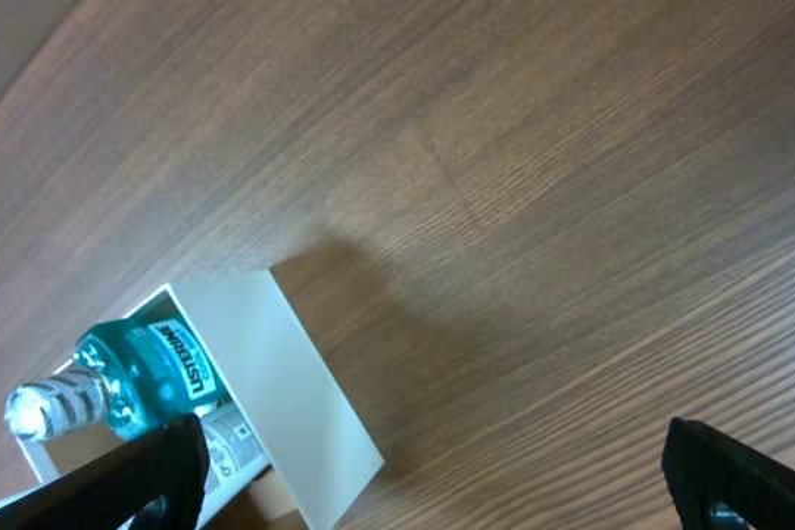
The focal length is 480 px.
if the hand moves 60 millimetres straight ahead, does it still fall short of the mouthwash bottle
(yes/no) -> Yes.
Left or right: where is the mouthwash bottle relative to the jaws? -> Left.
